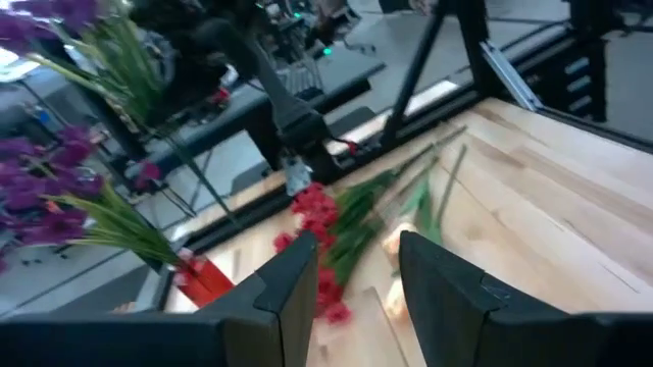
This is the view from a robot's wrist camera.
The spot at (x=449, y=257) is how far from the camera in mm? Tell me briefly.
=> Somewhere near 84 millimeters.
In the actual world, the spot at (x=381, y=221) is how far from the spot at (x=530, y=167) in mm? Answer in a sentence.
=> They're about 220 millimeters apart.
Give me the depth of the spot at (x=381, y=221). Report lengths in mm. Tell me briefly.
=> About 504 millimeters from the camera.
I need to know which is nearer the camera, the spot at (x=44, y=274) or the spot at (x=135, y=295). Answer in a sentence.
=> The spot at (x=135, y=295) is closest.
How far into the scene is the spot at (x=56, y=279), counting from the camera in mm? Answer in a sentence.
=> The camera is 3186 millimeters from the spot at (x=56, y=279).
